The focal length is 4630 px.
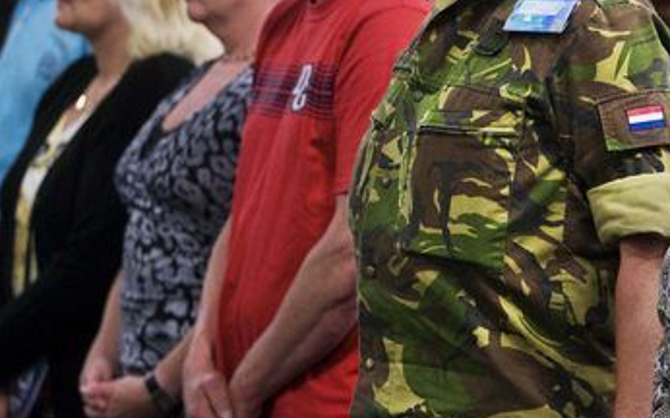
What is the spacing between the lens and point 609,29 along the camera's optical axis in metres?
7.20

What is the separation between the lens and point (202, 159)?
9.34 m

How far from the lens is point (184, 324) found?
31.4 feet

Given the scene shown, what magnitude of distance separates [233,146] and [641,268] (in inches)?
90.7

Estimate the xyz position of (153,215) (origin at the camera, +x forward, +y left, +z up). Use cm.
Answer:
(955, 37, -1)

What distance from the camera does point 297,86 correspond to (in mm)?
8582

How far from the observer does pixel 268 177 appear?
8623 millimetres

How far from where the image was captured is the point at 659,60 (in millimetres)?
7240

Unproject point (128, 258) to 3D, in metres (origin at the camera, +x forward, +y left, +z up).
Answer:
(9.67, 0.43, -0.10)

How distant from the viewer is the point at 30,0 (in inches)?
455

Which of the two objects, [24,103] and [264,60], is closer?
[264,60]

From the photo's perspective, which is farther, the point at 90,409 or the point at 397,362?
the point at 90,409

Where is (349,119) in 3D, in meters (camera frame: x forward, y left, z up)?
(8.38, -0.03, 0.16)

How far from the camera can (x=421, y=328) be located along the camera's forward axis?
24.0 feet

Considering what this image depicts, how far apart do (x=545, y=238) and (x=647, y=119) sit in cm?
25

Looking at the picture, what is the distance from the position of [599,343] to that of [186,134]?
2251 millimetres

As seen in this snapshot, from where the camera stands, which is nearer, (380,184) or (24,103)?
(380,184)

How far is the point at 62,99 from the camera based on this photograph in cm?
1074

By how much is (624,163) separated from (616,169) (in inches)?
0.6

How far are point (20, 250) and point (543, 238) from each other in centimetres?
347

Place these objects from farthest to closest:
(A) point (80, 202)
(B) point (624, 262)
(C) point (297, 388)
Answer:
(A) point (80, 202), (C) point (297, 388), (B) point (624, 262)

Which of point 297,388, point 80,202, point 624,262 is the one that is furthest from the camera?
point 80,202

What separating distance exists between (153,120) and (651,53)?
8.63 ft
